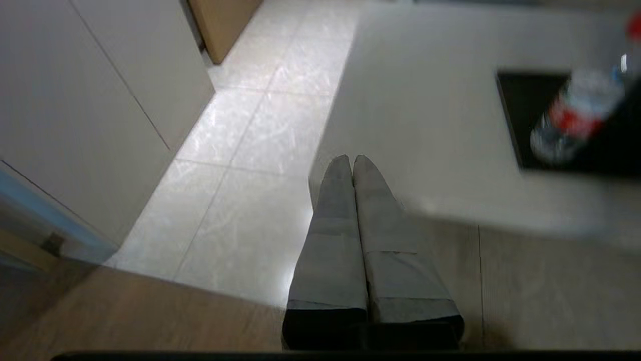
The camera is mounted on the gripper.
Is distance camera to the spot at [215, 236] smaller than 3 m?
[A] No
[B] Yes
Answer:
B
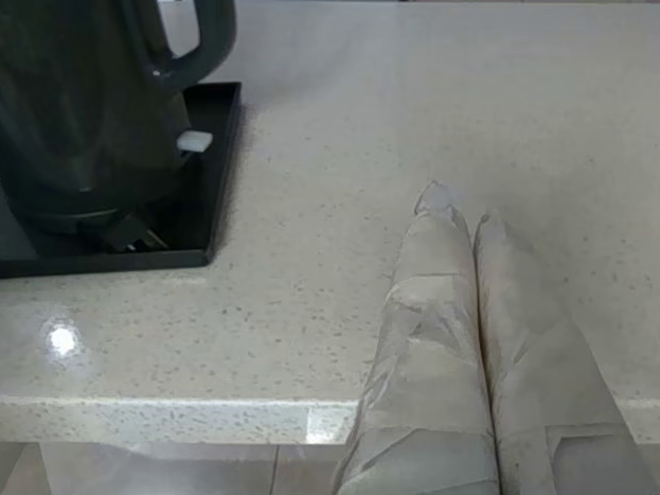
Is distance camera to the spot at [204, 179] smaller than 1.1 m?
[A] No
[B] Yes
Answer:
B
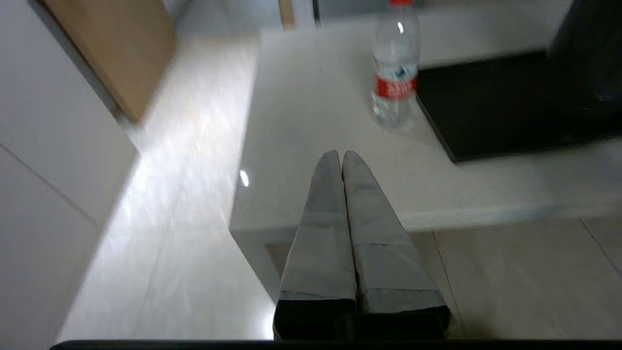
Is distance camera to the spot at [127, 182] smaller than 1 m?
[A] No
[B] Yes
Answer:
A
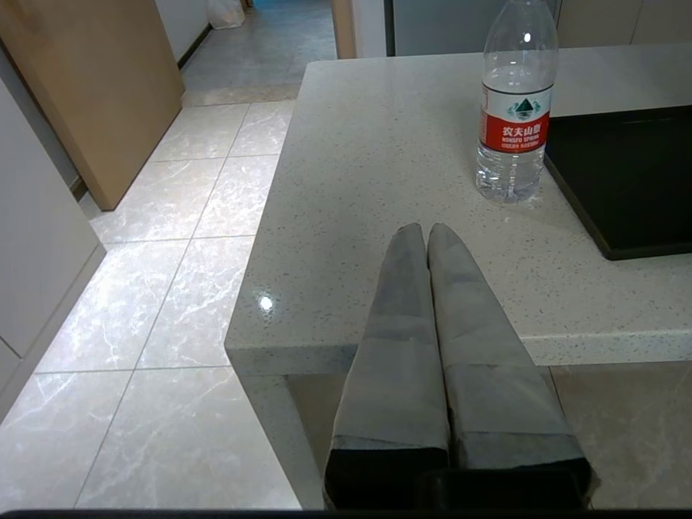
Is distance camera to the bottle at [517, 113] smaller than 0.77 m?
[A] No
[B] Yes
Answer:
B
